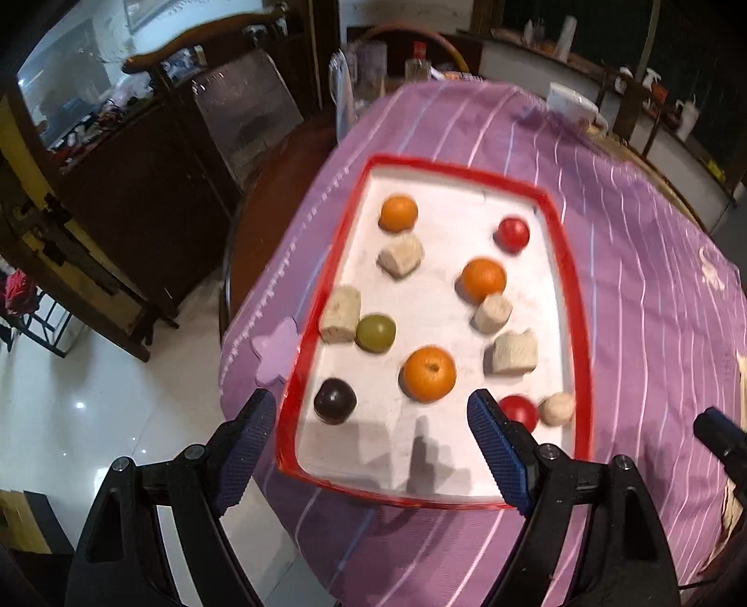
Query: For the tomato at (512,235) to end up at the small dark round fruit at (335,401), does it shift right or left?
Result: Left.
Query: Left or right: which way does the purple striped cloth at (460,121) travel to reach the small dark round fruit at (335,401) in this shot?
Result: Left.
Query: Toward the small dark round fruit at (335,401): does the purple striped cloth at (460,121) go closer to the camera or farther from the camera?
Result: Closer.
Query: Is the small dark round fruit at (335,401) too wide to grasp if the fingers open to 0.5 inches? Yes or no?
Result: Yes.
Query: Camera-relative depth: does the purple striped cloth at (460,121) move closer or farther to get to the red-rimmed white tray at (400,452)?
Result: Closer.
Query: Vertically in the image, from the purple striped cloth at (460,121) to the small dark round fruit at (335,401): up or down?
Result: Down.
